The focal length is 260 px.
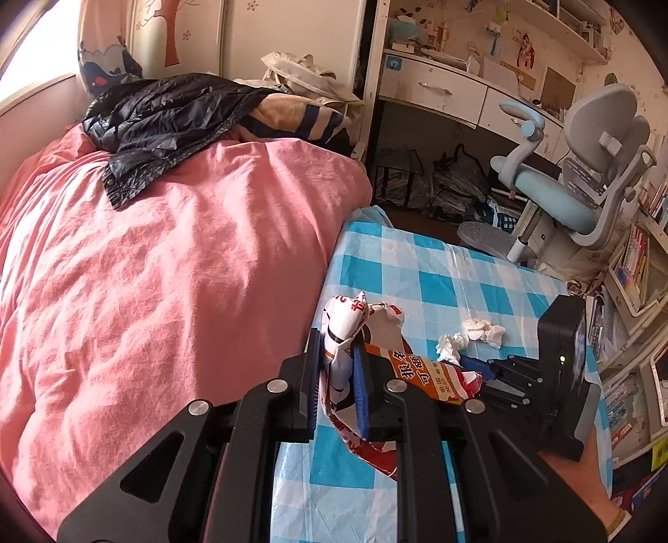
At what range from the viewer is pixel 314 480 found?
6.27 inches

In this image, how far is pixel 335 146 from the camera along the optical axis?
0.613m

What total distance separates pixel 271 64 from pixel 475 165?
48.57 inches

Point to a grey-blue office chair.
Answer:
(585,184)

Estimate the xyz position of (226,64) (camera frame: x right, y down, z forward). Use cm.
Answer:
(-44.6, -87.2, 74.7)

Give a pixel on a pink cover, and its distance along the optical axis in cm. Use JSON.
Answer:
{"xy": [175, 259], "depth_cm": 23.6}

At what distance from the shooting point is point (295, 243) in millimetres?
319

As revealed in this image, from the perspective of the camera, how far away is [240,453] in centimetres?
4.9

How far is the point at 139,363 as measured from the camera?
155 millimetres

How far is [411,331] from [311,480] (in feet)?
0.641

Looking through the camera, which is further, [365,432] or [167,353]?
[167,353]

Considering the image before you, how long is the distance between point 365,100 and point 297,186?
2.084 feet

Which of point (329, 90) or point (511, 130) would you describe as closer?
point (329, 90)

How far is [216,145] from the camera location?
38.3 centimetres

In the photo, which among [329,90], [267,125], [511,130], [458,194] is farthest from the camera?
[458,194]

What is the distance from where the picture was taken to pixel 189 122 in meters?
0.421

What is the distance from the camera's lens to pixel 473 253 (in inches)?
16.07

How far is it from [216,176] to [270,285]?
0.774 ft

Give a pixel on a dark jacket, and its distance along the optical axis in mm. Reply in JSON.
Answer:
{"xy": [167, 113], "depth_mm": 407}

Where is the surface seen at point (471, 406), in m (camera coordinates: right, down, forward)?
(0.045, 0.043, 0.066)
